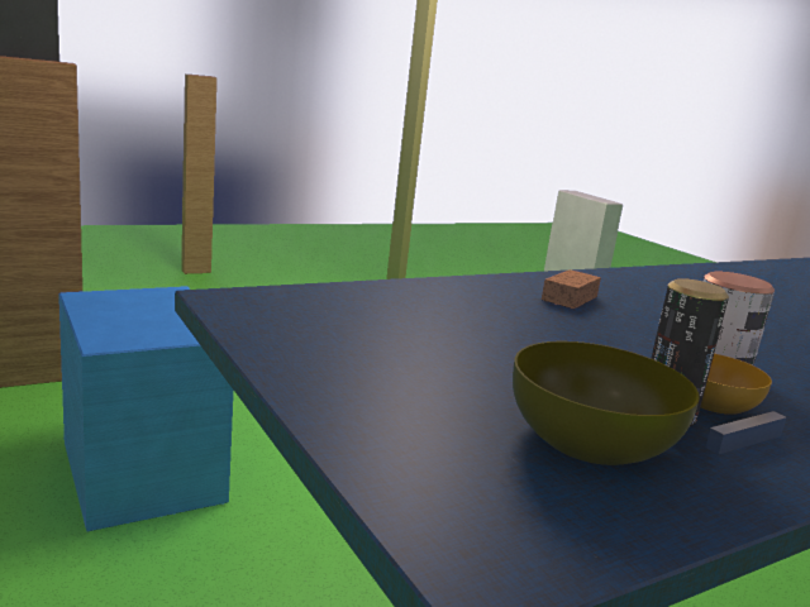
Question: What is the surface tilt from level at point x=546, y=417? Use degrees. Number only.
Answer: 76

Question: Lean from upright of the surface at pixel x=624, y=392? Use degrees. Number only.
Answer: 31

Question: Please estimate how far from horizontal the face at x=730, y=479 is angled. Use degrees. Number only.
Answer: 0

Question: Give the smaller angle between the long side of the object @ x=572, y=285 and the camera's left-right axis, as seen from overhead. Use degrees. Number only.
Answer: 55

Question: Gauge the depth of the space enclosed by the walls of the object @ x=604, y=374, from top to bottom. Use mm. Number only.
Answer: 59

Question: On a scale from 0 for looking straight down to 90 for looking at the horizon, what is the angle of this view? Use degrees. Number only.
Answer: 72

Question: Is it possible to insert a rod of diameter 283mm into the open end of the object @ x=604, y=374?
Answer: no

